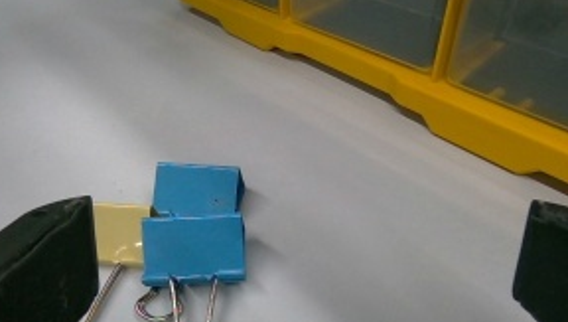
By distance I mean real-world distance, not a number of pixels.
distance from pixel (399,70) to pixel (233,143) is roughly ten centimetres
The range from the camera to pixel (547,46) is nineteen centimetres.
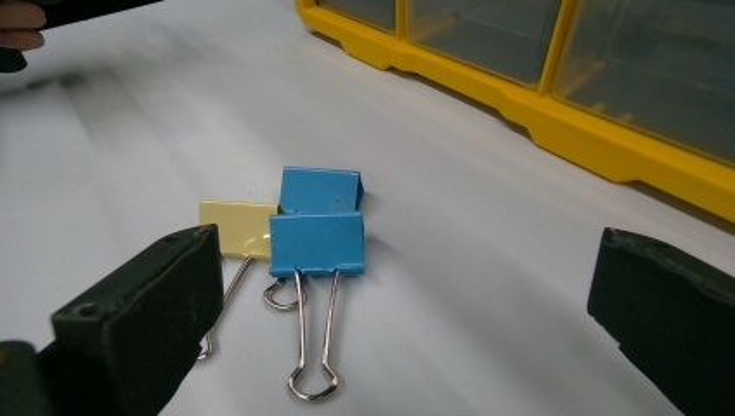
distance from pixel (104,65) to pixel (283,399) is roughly thirty-nine centimetres
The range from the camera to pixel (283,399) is fourteen centimetres.
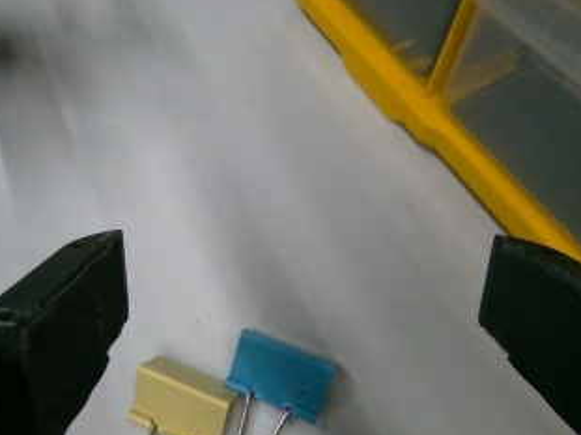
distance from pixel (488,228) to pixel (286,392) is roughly thirteen centimetres
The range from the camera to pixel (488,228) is twenty-one centimetres.
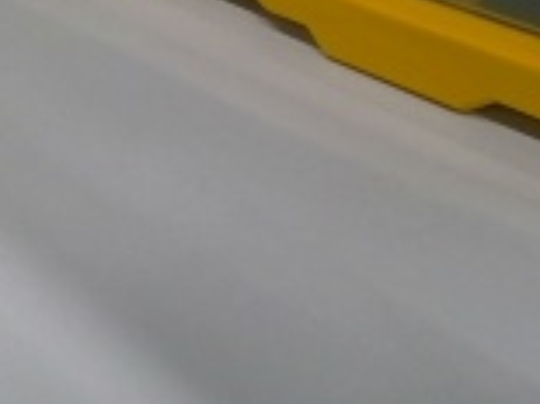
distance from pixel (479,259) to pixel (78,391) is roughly ten centimetres
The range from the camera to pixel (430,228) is twenty centimetres.
